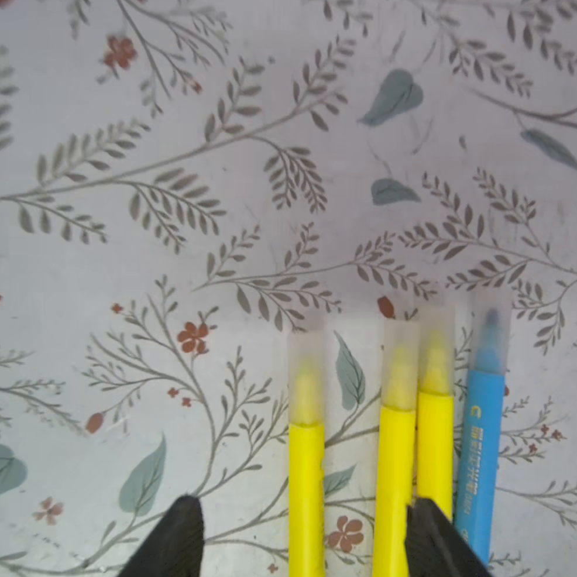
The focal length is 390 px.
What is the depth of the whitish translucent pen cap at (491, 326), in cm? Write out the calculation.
True size ≈ 3.4 cm
Edge pixels: (489, 372), (493, 290)
Size in pixels = sqrt((493 - 489)^2 + (372 - 290)^2) = 82 px
Depth = focal length * true size / size in pixels = 390 * 3.4 / 82 = 16.2 cm
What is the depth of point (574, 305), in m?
0.191
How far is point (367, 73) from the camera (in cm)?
17.7
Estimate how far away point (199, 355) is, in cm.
16.9
